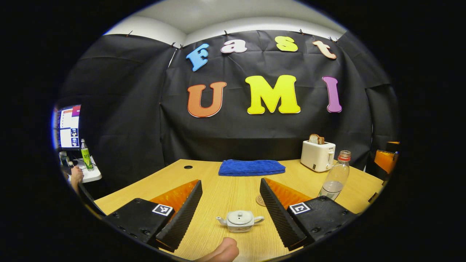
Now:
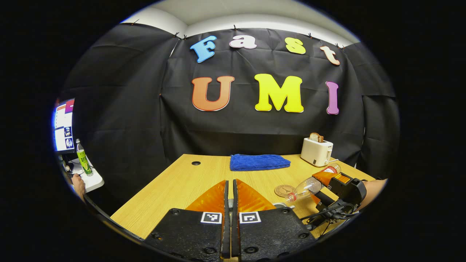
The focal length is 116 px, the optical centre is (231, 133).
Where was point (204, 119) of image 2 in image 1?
[198, 125]
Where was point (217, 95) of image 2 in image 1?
[210, 101]
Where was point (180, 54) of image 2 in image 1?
[177, 64]
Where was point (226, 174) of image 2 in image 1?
[212, 178]
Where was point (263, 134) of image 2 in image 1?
[256, 138]
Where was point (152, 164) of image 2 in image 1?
[152, 167]
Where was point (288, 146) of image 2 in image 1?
[287, 151]
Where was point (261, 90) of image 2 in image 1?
[252, 93]
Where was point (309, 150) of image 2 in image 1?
[308, 153]
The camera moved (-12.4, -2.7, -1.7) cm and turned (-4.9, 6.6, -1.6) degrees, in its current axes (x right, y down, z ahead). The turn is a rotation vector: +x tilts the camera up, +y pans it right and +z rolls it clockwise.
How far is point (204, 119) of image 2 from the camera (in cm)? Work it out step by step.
Same point in image 1: (198, 125)
Lens distortion: small
With the camera's turn undone = (198, 125) rotated by (4.9, -6.6, 1.6) degrees = (183, 113)
Shift in x = 183 - 204 = -21 px
Pixels from centre = 183 - 231 = -48 px
Depth = (focal length * move right - pixels from centre * move ahead) / shift = (116 * (-12.4) - (-48) * (-1.7)) / (-21) = (-1438.4 - 81.6) / (-21) = -1520 / (-21) = 72.4 cm
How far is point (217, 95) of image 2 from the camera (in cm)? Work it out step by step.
Same point in image 1: (210, 101)
Lens distortion: too large to triangulate
Depth by eye ≈ 71.7 cm
